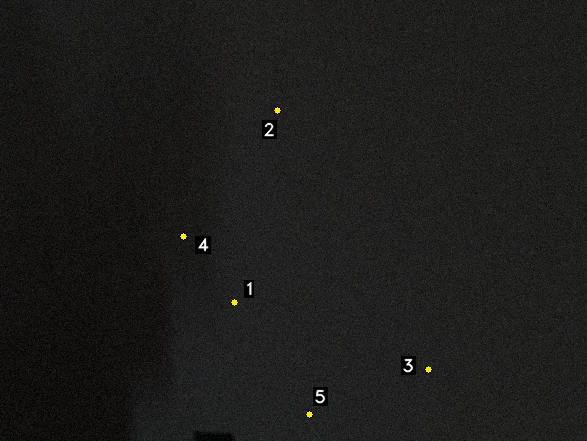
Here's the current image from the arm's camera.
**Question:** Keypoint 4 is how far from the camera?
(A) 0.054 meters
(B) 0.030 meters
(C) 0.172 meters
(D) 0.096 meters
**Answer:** C

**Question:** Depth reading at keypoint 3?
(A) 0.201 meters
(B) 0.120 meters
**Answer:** A

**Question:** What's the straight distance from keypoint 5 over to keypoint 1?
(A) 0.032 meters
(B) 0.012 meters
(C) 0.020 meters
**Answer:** A

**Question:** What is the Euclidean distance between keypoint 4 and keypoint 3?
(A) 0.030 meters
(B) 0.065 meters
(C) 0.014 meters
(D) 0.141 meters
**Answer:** B

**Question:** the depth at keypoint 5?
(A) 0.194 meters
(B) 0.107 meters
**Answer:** A

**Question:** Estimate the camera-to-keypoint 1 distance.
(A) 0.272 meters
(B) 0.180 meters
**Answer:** B

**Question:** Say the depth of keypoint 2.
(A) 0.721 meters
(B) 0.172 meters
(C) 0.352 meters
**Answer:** B

